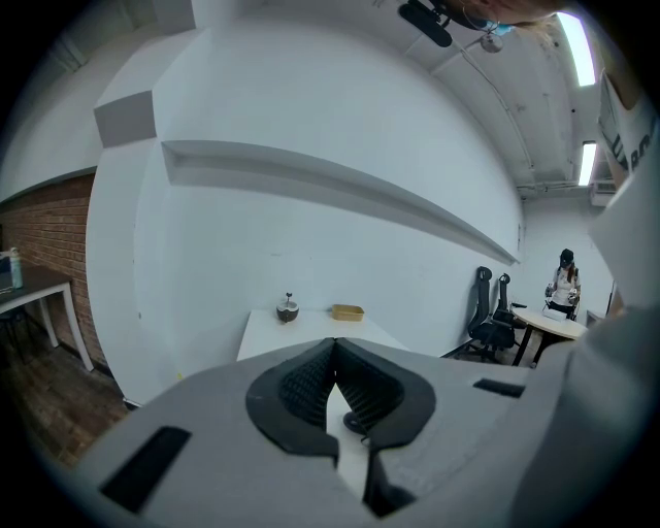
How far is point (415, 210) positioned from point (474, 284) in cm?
141.1

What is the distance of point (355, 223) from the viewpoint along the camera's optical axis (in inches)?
34.16

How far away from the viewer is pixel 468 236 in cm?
133.5

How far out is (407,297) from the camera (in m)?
1.085

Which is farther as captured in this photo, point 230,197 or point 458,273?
point 458,273

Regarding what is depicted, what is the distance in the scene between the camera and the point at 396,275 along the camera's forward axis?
1.015 m

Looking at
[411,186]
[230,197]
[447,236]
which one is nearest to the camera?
[230,197]

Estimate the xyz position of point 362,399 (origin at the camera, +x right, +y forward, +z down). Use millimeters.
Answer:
(18, 70, 78)

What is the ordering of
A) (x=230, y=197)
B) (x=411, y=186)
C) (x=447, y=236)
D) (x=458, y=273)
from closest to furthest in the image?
(x=230, y=197) < (x=411, y=186) < (x=447, y=236) < (x=458, y=273)

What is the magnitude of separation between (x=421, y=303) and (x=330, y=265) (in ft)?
2.838

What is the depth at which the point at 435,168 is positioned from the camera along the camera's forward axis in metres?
0.864

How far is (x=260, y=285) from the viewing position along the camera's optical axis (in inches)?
29.02

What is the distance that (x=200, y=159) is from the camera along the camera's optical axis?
0.557m

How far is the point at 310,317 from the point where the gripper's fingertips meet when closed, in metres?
0.708

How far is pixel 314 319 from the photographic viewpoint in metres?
0.749

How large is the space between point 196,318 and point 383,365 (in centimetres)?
95.5

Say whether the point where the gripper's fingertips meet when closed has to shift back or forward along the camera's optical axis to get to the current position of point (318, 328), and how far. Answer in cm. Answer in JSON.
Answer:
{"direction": "forward", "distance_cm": 55.9}

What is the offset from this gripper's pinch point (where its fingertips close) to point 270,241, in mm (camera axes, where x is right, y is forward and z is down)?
(-304, 621, -151)

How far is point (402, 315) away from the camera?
1091 millimetres

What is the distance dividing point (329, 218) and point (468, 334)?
2506 millimetres

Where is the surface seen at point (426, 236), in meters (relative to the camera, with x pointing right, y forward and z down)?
(0.730, 1.083, -0.192)

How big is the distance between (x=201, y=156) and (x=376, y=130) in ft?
3.027

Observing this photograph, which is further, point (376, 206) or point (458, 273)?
point (458, 273)

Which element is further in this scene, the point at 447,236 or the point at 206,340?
the point at 447,236

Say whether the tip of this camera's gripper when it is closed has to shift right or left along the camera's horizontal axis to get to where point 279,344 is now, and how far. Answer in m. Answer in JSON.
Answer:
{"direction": "left", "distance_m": 0.188}

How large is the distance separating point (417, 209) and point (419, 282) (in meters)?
0.545

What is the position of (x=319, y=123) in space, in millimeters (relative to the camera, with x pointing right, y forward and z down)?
(-56, 587, -649)
